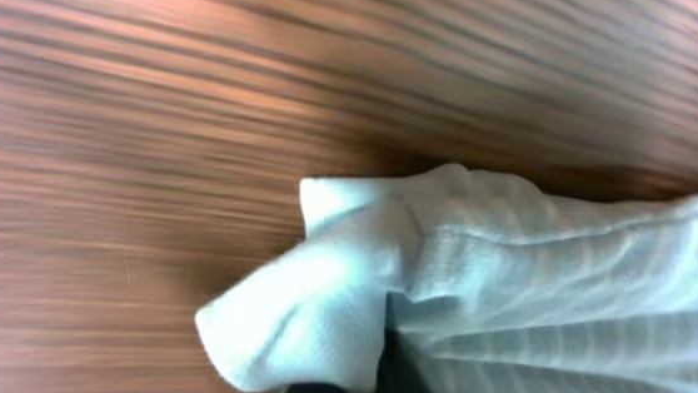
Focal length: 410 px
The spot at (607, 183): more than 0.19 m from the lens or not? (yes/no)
No.
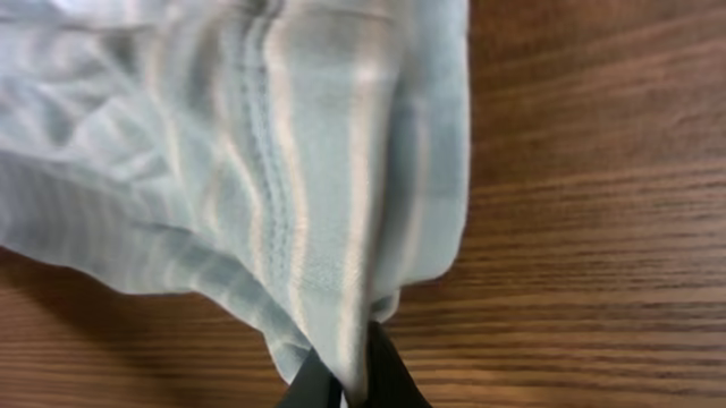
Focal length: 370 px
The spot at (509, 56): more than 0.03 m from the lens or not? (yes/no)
Yes.
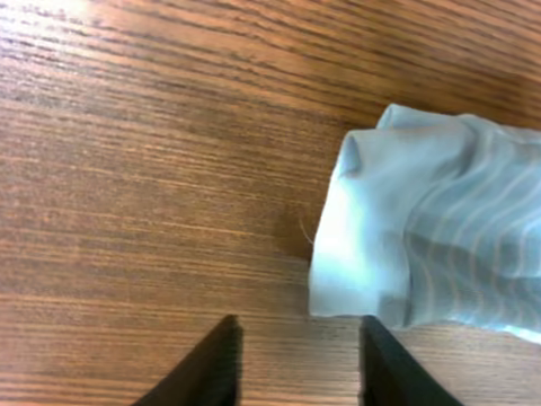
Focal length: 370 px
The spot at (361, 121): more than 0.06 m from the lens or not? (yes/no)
Yes.
